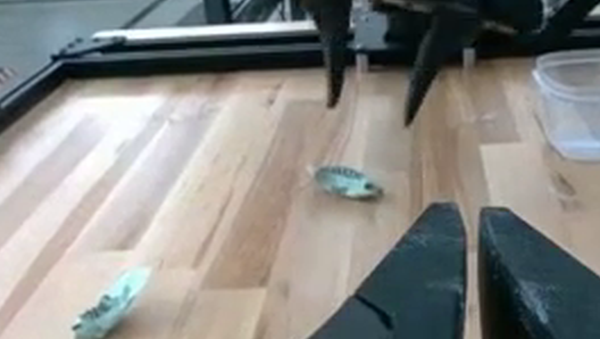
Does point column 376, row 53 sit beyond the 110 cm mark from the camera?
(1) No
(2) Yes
1
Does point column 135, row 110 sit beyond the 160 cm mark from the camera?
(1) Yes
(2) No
2
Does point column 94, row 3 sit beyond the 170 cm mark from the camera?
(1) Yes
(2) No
1
